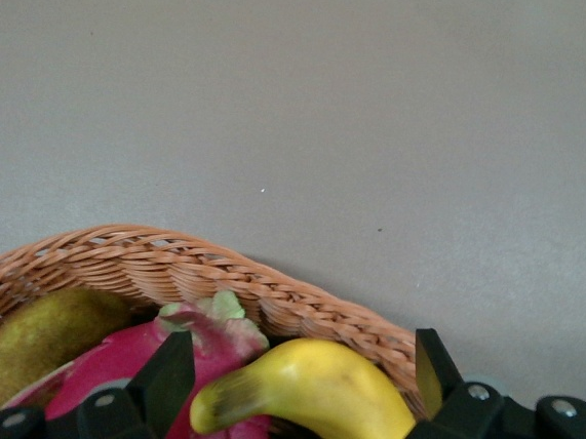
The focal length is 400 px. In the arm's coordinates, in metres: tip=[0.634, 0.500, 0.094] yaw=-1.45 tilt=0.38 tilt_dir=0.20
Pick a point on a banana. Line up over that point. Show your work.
Banana: pixel (308, 389)
Going straight down, the gripper lands at: (308, 335)
Offset right in the picture ≈ 0.000 m
Offset up in the picture ≈ -0.021 m
Picture right, in the arm's axes = (cos(yaw), sin(yaw)) = (cos(-1.45), sin(-1.45)) = (0.121, -0.993)
Picture up, in the arm's axes = (-sin(yaw), cos(yaw)) = (0.993, 0.121)
Move = offset right · picture right + offset up · picture up = 0.000 · (0.121, -0.993) + (-0.021) · (0.993, 0.121) = (-0.021, -0.003) m
Target = tip + move = (0.634, 0.500) + (-0.021, -0.003) = (0.613, 0.497) m
Length of the move = √((-0.021)² + (-0.003)²) = 0.021 m
Lined up to begin with (within 0.02 m)? 0.021 ≥ 0.02, so no
